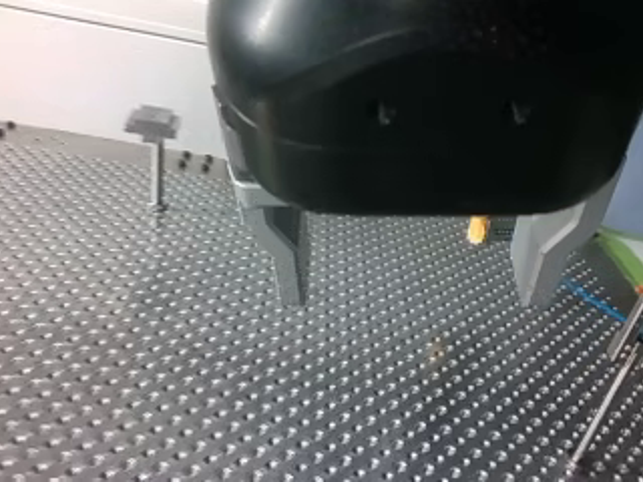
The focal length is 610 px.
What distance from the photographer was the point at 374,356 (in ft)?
1.72

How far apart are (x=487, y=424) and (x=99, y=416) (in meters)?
0.29

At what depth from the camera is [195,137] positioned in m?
1.32

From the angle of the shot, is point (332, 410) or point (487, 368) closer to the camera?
point (332, 410)

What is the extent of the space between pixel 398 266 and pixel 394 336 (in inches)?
4.96

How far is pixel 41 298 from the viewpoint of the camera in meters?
0.52

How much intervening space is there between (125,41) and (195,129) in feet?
0.68

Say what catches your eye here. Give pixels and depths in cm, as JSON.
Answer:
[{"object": "post", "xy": [629, 340], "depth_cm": 38.5}]

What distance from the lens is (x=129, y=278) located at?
56.7cm

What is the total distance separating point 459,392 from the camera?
1.647ft

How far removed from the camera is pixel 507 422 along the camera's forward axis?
0.48m

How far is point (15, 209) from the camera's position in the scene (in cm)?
63.3

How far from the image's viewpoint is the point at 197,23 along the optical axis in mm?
1236

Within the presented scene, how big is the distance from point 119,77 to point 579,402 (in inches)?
42.13

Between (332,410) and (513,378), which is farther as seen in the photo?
(513,378)

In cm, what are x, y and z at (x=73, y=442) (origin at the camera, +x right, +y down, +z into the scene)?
(-15.9, 13.0, 40.5)

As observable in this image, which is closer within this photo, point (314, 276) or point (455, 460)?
point (455, 460)

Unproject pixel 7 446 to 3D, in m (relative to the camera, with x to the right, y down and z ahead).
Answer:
(-0.196, 0.129, 0.395)
